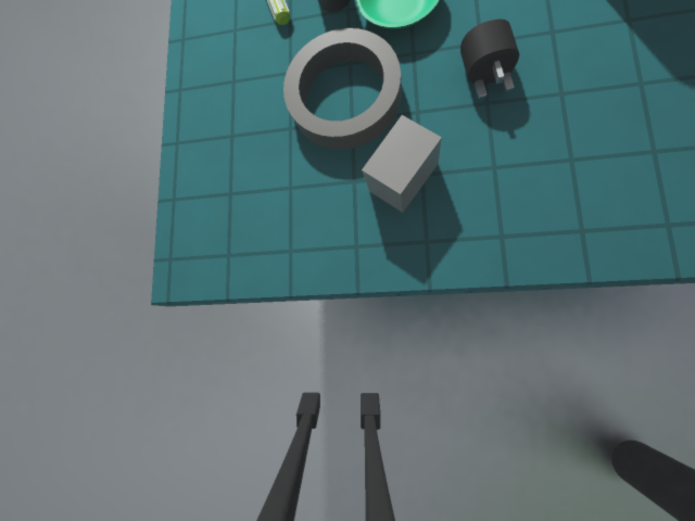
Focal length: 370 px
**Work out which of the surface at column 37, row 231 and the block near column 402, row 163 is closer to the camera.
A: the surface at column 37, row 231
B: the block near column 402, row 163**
B

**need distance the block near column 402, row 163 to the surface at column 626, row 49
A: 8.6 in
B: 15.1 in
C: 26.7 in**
A

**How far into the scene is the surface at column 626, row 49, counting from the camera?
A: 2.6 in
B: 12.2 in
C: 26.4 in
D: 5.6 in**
B

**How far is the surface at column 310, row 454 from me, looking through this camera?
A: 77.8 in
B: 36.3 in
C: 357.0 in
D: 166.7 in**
B

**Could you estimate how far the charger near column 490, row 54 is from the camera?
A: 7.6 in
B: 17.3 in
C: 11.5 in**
C

